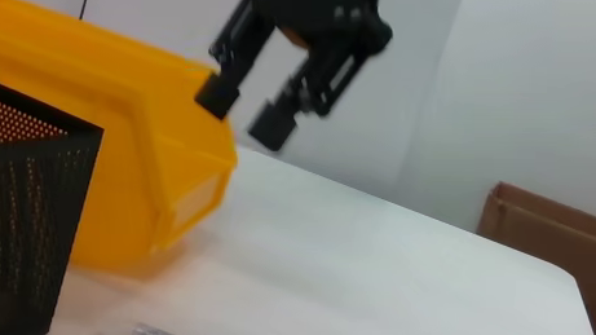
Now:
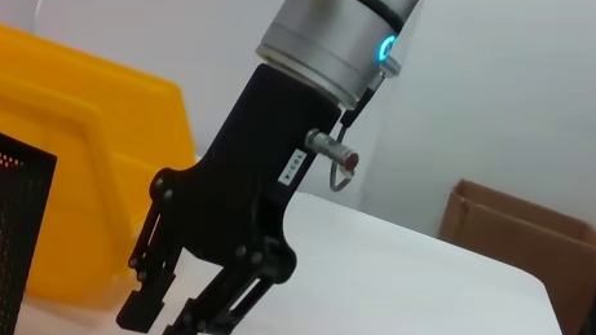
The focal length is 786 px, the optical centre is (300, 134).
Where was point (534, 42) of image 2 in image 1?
[577, 43]
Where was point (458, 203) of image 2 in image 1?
[495, 205]
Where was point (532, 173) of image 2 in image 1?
[571, 177]
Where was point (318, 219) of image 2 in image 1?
[352, 207]
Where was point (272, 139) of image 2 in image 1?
moved
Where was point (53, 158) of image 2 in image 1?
[100, 130]
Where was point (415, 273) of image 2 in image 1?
[445, 262]
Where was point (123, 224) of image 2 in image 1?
[162, 200]
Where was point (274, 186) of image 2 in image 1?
moved
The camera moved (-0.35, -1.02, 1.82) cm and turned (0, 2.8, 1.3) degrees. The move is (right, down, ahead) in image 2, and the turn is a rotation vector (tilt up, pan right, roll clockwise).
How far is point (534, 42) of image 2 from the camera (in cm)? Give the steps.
Same point in image 1: (577, 43)
Lens distortion: small
Corrected for the turn = (577, 43) rotated by (0, -2.8, -1.3) degrees = (532, 39)
Disparity in y = 39 - 42 = -3 px, too small to triangulate
Estimated depth: about 269.6 cm
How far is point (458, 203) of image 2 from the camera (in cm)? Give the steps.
Same point in image 1: (495, 205)
Lens distortion: small
Corrected for the turn = (495, 205) rotated by (0, -2.8, -1.3) degrees = (456, 200)
Disparity in y = 200 - 203 = -3 px, too small to triangulate
Estimated depth: about 255.7 cm
